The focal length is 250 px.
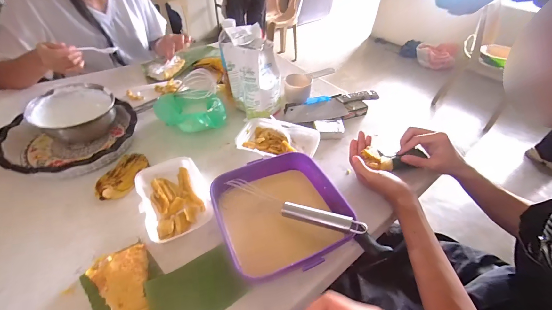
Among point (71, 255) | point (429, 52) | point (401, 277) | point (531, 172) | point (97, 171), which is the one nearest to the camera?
point (71, 255)

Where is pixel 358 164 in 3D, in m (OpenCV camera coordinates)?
(0.162, 0.019, 0.488)

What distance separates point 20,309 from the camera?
33.7cm

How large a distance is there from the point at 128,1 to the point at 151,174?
732 millimetres

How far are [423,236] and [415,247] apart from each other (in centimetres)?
2.3

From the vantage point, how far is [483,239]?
117.2cm

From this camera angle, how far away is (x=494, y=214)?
20.12 inches

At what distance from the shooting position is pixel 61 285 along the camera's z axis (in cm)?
36.6

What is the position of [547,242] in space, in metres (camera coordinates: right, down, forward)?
(0.377, 0.122, 0.345)

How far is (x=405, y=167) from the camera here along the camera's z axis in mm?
530

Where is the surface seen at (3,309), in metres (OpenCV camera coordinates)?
(-0.364, 0.207, 0.333)

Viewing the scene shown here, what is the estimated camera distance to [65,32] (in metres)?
0.75

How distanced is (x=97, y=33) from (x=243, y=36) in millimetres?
559

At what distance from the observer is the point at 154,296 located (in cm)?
35.3

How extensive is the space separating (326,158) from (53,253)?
20.36 inches

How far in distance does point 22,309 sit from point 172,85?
573 mm

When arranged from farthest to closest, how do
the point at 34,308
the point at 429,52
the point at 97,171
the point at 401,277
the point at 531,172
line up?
the point at 429,52, the point at 531,172, the point at 401,277, the point at 97,171, the point at 34,308

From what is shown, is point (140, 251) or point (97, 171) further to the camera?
point (97, 171)

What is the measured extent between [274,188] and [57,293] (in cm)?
35.5

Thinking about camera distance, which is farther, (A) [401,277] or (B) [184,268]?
(A) [401,277]

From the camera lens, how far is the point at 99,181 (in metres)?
0.49

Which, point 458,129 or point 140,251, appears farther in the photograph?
point 458,129

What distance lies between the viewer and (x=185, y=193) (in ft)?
1.60
